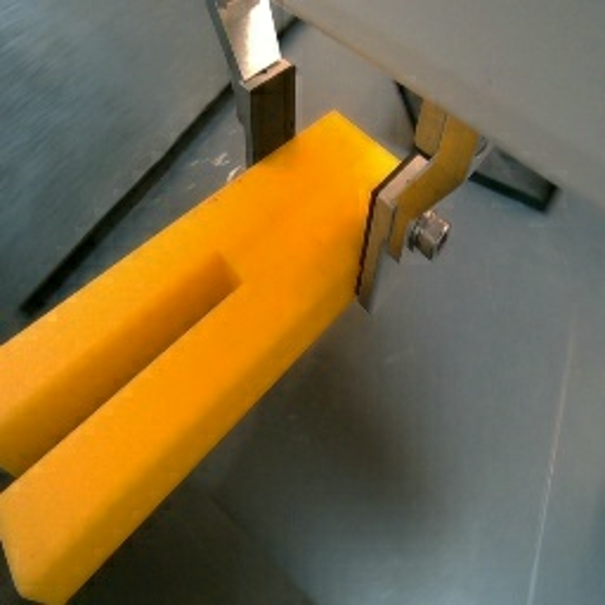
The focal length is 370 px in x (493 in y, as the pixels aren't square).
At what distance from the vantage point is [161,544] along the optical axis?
13.3 cm

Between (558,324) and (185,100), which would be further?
(185,100)

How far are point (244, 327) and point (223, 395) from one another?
1.6cm

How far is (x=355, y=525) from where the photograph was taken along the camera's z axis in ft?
0.50

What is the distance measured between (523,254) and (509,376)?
65 millimetres

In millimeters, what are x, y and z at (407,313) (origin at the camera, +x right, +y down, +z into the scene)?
(59, 3, 196)

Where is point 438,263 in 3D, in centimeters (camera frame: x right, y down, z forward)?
(8.1, -1.8, 21.0)

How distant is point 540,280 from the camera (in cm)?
20.3

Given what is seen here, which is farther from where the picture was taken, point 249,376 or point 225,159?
point 225,159

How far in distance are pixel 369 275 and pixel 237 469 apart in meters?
0.09

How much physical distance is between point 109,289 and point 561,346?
0.670 feet

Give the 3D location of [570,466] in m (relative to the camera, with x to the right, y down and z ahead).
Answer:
(0.119, 0.053, 0.159)

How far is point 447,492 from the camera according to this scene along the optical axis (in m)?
0.16

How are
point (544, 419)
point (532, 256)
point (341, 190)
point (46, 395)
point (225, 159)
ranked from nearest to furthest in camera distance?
point (46, 395), point (341, 190), point (544, 419), point (532, 256), point (225, 159)

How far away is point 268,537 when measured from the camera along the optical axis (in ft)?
0.49

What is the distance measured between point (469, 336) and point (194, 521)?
5.70 inches

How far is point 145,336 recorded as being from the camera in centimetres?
10.8

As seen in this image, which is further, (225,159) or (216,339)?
(225,159)

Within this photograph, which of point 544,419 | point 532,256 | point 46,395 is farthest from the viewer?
point 532,256

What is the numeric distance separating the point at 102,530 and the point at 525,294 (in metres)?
0.21

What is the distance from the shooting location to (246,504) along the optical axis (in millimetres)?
156

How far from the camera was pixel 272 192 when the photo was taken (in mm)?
130

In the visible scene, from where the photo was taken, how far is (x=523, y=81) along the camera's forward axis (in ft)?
0.16
